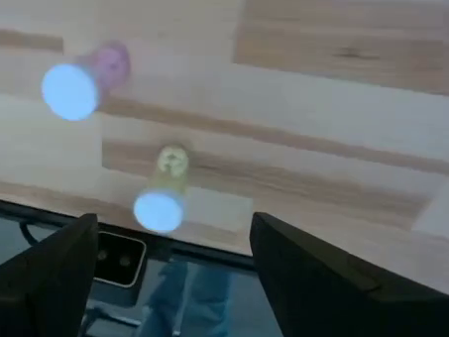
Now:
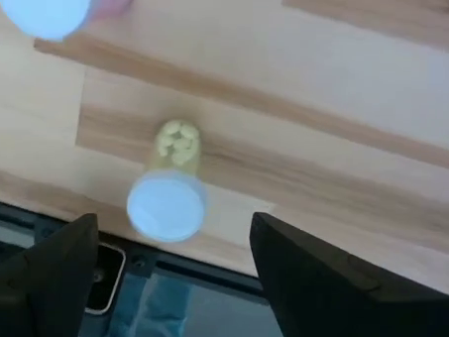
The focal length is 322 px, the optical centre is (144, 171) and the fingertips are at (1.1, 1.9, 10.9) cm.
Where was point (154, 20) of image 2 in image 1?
[147, 82]
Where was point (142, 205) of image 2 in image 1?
[143, 208]
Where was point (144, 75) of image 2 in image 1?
[146, 117]
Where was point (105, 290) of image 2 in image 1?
[132, 271]
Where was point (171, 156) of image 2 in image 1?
[169, 171]
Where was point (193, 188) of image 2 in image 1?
[172, 194]
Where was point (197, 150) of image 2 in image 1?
[187, 165]
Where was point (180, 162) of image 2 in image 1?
[176, 174]
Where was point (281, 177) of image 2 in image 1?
[253, 179]
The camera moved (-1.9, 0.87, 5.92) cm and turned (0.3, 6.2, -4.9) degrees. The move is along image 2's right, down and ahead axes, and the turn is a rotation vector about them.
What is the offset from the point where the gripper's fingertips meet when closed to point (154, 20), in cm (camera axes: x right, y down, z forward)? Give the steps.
Same point in image 1: (147, 82)
Lens distortion: small
Corrected for the turn = (147, 82) rotated by (-0.3, -6.2, 4.9) degrees = (120, 83)
Disparity in y = 83 - 20 = 63 px
Pixels from centre = 83 - 171 = -88 px
Depth = (focal length * move down - pixels from centre * move ahead) / disparity = (322 * 0.87 - (-88) * 5.92) / 63 = (280.14 - (-520.96)) / 63 = 801.1 / 63 = 12.7 cm
Right of the camera = (x - centre x) * depth / focal length = (154 - 144) * 12.7 / 322 = 0.4 cm
Down from the camera = (y - centre y) * depth / focal length = (20 - 171) * 12.7 / 322 = -6.0 cm
Offset = (right, down, depth) - fingertips = (0.4, -6.0, 12.7) - (1.1, 1.9, 10.9) = (-0.7, -7.9, 1.8) cm
Between the fingers? no
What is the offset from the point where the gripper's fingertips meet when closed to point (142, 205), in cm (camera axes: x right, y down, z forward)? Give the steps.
Same point in image 1: (143, 208)
Lens distortion: small
Corrected for the turn = (143, 208) rotated by (-0.3, -6.2, 4.9) degrees = (105, 208)
Disparity in x = 105 - 142 = -37 px
Pixels from centre = 105 - 144 = -39 px
Depth = (focal length * move right - pixels from centre * move ahead) / disparity = (322 * (-1.9) - (-39) * 5.92) / (-37) = (-611.8 - (-230.88)) / (-37) = -380.92 / (-37) = 10.3 cm
Right of the camera = (x - centre x) * depth / focal length = (142 - 144) * 10.3 / 322 = -0.1 cm
Down from the camera = (y - centre y) * depth / focal length = (205 - 171) * 10.3 / 322 = 1.1 cm
Offset = (right, down, depth) - fingertips = (-0.1, 1.1, 10.3) - (1.1, 1.9, 10.9) = (-1.2, -0.8, -0.6) cm
Between the fingers? yes
